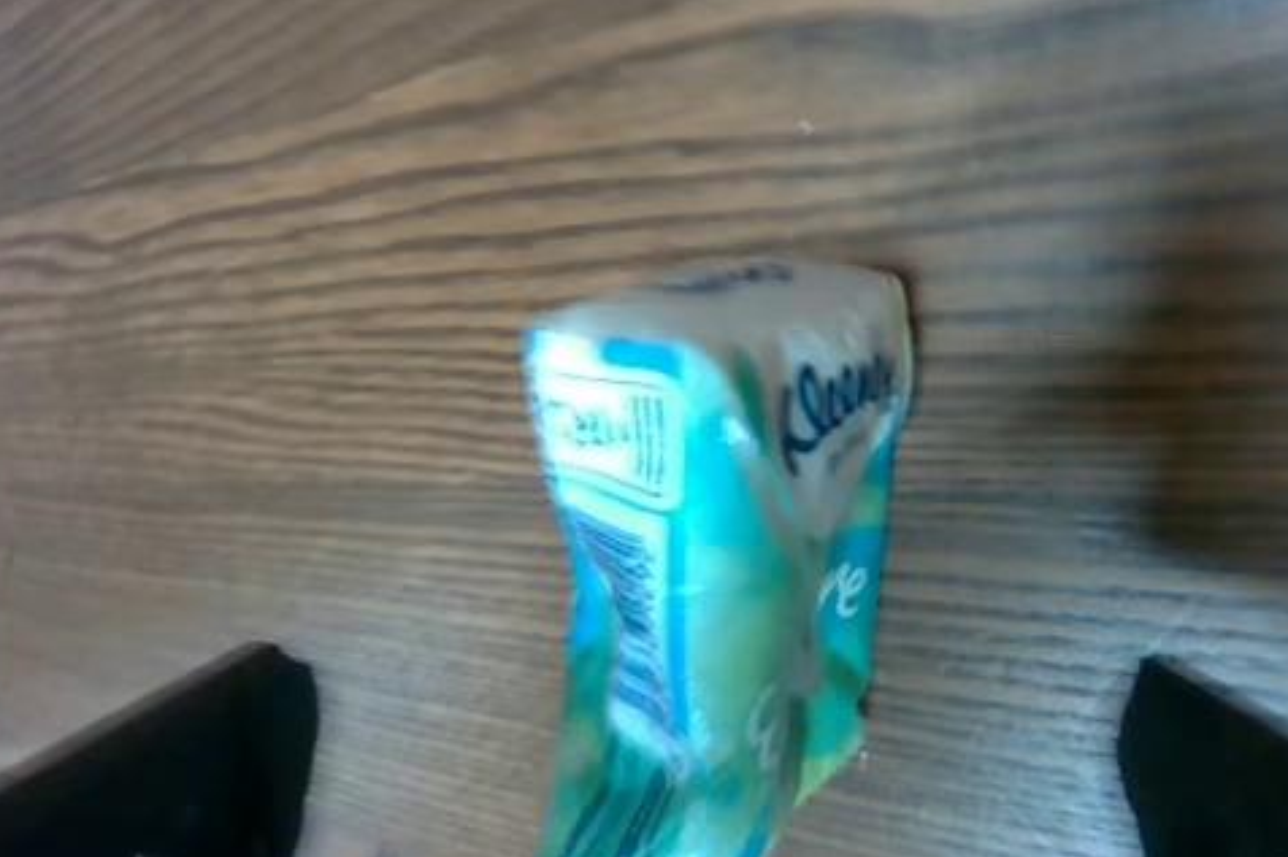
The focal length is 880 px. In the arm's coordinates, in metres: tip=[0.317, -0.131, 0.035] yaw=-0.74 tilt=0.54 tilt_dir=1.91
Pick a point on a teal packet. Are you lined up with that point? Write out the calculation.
Teal packet: pixel (715, 379)
Where the gripper would land: (700, 696)
Offset right in the image ≈ 0.006 m
Offset up in the image ≈ 0.037 m
Image right, in the arm's axes = (cos(yaw), sin(yaw)) = (cos(-0.74), sin(-0.74)) = (0.738, -0.674)
Image up, in the arm's axes = (-sin(yaw), cos(yaw)) = (0.674, 0.738)
Move = offset right * image right + offset up * image up = 0.006 * (0.738, -0.674) + 0.037 * (0.674, 0.738) = (0.029, 0.023) m
New position = tip + move = (0.317, -0.131) + (0.029, 0.023) = (0.346, -0.108) m
Length of the move = sqrt(0.029^2 + 0.023^2) = 0.037 m
Lined up (within 0.02 m)? 0.037 >= 0.02, so no
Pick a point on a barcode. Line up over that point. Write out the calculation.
Barcode: pixel (618, 550)
Where the gripper would land: (700, 696)
Offset right in the image ≈ -0.005 m
Offset up in the image ≈ 0.019 m
Image right, in the arm's axes = (cos(yaw), sin(yaw)) = (cos(-0.74), sin(-0.74)) = (0.738, -0.674)
Image up, in the arm's axes = (-sin(yaw), cos(yaw)) = (0.674, 0.738)
Move = offset right * image right + offset up * image up = -0.005 * (0.738, -0.674) + 0.019 * (0.674, 0.738) = (0.009, 0.017) m
New position = tip + move = (0.317, -0.131) + (0.009, 0.017) = (0.326, -0.114) m
Length of the move = sqrt(0.009^2 + 0.017^2) = 0.019 m
Lined up to begin with (within 0.02 m)? 0.019 < 0.02, so yes
